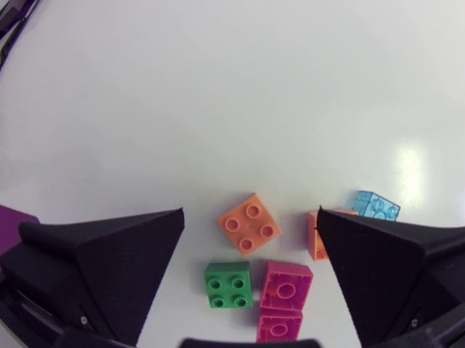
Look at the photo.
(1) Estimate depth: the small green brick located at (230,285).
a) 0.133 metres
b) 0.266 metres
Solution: a)
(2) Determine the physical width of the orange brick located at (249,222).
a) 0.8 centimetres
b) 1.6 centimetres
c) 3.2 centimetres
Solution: c)
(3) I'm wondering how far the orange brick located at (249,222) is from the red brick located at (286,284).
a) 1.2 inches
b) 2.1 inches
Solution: b)
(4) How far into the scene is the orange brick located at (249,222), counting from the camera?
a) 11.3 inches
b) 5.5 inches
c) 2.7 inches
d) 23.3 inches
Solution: b)
